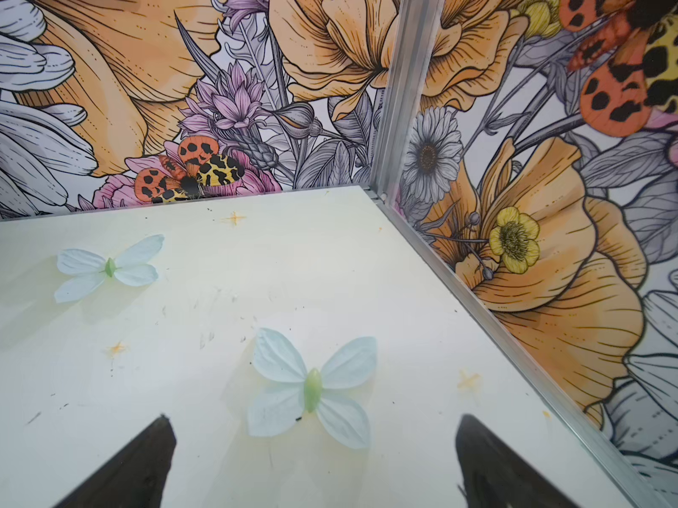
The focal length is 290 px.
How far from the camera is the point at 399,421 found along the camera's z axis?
0.207 m

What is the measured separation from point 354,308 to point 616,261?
0.682 ft

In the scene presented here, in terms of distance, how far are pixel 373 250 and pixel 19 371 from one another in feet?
1.113

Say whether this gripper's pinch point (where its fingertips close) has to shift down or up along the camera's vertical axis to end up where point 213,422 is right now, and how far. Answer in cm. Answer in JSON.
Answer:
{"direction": "down", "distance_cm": 5.6}

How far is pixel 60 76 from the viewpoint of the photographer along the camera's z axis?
0.977 feet

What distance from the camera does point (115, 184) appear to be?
1.254 ft

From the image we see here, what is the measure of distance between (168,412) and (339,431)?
0.402ft

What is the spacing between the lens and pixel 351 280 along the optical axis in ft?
1.020

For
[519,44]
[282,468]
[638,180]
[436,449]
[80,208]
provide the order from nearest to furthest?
[282,468] < [436,449] < [638,180] < [519,44] < [80,208]

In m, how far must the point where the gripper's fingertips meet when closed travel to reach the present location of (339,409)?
0.126

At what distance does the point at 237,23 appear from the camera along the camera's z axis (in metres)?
0.335

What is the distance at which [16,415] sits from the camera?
17.3 centimetres

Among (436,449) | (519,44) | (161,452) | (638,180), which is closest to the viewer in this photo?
(161,452)

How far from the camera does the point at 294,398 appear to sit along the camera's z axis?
0.209 m

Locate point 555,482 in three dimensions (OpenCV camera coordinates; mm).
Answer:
(141, 140, 194)

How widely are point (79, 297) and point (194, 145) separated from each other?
9.29 inches

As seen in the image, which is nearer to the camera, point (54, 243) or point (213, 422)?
point (213, 422)

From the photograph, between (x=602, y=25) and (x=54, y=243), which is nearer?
(x=602, y=25)

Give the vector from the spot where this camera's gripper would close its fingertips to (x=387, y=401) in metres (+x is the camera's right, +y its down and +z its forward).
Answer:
(0.044, 0.051, 0.125)

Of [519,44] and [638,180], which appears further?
[519,44]

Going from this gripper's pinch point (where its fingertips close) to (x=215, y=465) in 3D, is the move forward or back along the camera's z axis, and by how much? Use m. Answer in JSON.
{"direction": "forward", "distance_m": 0.077}

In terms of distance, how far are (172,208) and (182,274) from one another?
13.0cm

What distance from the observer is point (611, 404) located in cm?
25.7

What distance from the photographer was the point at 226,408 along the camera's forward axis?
196 mm

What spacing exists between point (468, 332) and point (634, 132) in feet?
0.584

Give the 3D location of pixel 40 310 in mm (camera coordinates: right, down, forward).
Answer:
(-274, 48, 234)

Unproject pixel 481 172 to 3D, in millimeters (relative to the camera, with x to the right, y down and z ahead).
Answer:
(161, -86, 347)
